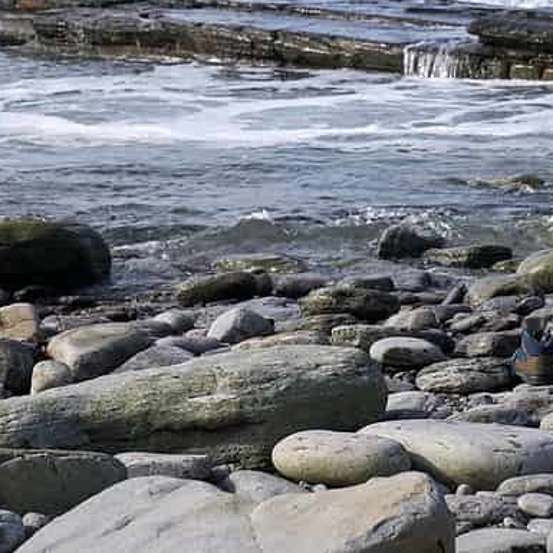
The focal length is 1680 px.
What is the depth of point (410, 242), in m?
9.039
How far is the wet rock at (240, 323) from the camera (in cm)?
688.7
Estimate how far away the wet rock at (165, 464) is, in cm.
453.1
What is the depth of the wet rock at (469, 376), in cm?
585.5
